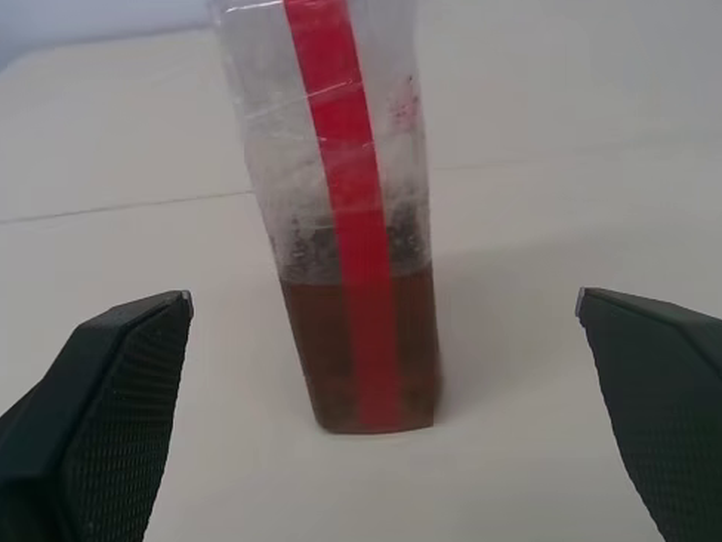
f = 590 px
The range from the camera to the spot at (631,328) is 8.7 centimeters.
The range from the camera to the spot at (311,405) is 19.5 centimeters.
From the camera's viewpoint, the farther of the spot at (386,353) and the spot at (3,243) is the spot at (3,243).
From the amber drink located at (361,351) to the spot at (631,328) it is 8.9 centimeters.
The amber drink located at (361,351) appears at a camera distance of 16.5 centimeters.
From the viewpoint of this photo, the spot at (653,329) is 8.1 centimeters away.
The distance from the spot at (76,239) to the spot at (3,243) is 4.6 centimeters.
The spot at (92,390) lies at roughly 6.4 centimeters from the camera.
